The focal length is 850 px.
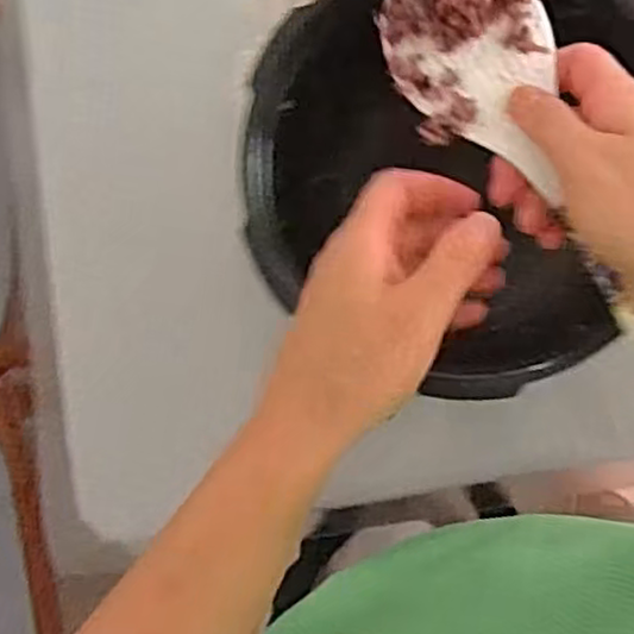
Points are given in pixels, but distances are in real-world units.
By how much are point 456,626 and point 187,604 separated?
0.118 meters

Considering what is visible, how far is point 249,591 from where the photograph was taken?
327 millimetres

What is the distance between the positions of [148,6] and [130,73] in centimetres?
4.9

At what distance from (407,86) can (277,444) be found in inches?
6.31

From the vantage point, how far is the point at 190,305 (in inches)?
24.97

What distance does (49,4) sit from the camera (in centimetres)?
61.9

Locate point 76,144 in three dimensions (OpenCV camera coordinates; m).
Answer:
(-0.164, -0.120, 0.604)

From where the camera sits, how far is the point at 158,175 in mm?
618

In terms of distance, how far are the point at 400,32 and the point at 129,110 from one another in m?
0.314

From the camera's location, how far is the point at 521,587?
15.16 inches

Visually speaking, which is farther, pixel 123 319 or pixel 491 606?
pixel 123 319

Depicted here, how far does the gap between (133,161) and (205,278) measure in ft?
0.320

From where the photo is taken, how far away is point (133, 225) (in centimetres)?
61.7

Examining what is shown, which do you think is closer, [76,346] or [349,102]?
[349,102]

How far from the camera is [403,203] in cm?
35.4

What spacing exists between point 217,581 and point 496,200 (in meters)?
0.190

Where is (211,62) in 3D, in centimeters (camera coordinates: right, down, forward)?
(-7.5, -18.3, 61.2)

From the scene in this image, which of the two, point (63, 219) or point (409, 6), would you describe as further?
point (63, 219)

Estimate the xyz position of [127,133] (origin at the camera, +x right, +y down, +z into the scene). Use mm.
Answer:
(-131, -130, 610)

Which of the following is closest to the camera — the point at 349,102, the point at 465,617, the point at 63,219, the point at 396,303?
the point at 396,303

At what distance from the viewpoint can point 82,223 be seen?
1.982 feet

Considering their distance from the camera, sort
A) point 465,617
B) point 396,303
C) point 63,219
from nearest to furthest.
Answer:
point 396,303
point 465,617
point 63,219

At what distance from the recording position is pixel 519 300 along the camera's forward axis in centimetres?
51.6
